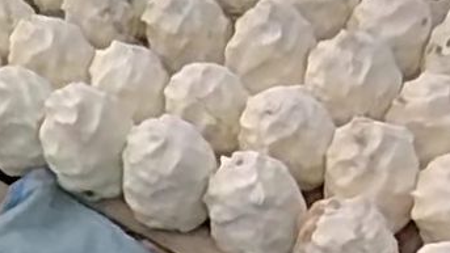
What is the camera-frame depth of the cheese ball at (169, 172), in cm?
80.6
